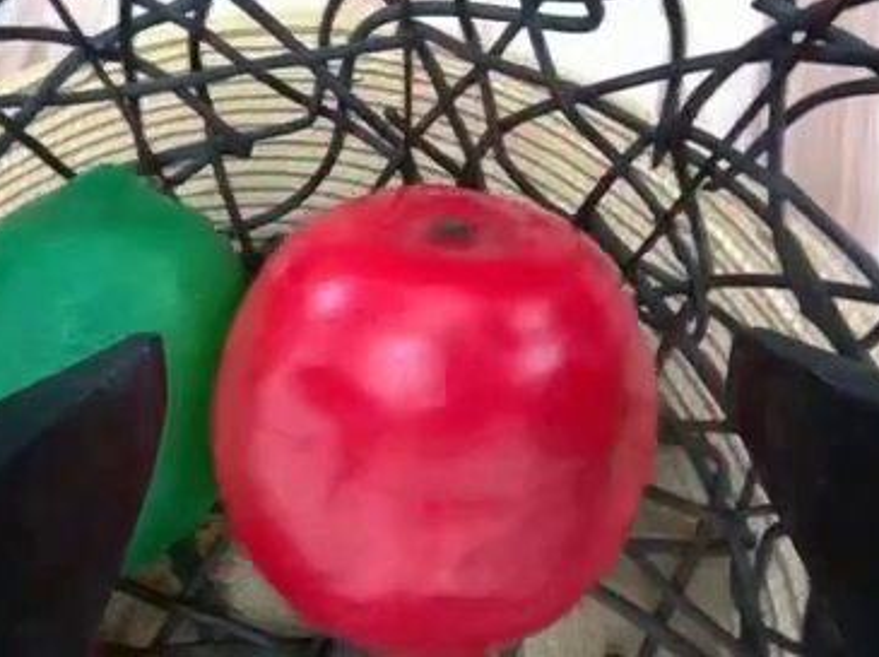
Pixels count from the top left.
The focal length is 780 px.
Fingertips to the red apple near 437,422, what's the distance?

1.2 centimeters

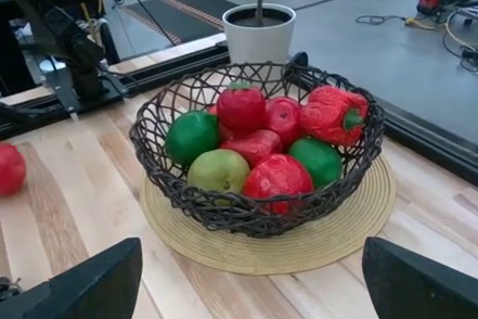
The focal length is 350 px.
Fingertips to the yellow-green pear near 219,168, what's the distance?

31.8 centimeters

